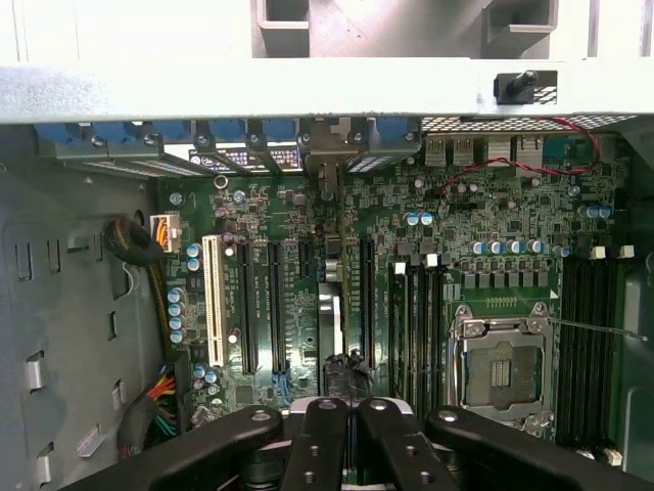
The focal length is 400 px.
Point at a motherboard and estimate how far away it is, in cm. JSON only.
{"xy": [410, 285], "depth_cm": 27.4}
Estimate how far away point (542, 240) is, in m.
0.277
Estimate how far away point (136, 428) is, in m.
0.214
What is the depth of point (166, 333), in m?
0.270
